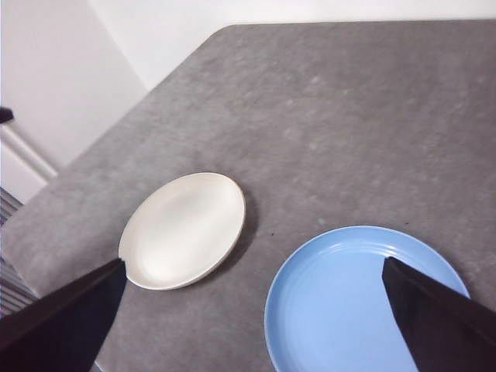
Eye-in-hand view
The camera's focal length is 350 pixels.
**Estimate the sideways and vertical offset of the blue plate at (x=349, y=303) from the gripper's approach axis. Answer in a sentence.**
In the gripper frame, pointing the fingers straight at the blue plate at (x=349, y=303) calls for a shift of 101 millimetres right and 182 millimetres down.

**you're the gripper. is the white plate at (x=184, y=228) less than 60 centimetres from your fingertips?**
yes

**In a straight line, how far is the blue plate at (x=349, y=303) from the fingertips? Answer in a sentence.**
From the end effector fingertips to the blue plate at (x=349, y=303) it is 288 millimetres.

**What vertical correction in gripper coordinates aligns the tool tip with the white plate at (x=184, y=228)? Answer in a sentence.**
In the tool frame, the vertical correction needed to align with the white plate at (x=184, y=228) is 182 millimetres down.

